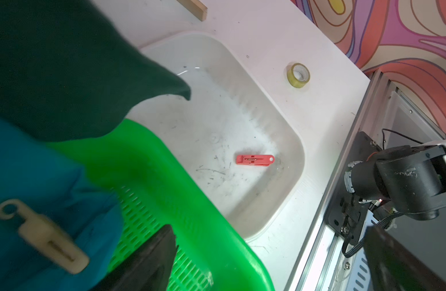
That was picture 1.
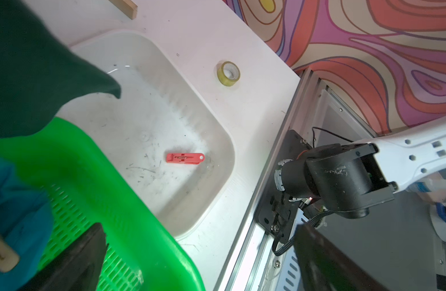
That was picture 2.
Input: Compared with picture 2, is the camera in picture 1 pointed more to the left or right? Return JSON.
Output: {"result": "left"}
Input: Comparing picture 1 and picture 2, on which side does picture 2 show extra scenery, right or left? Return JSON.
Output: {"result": "right"}
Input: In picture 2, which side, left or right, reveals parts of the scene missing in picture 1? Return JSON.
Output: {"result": "right"}
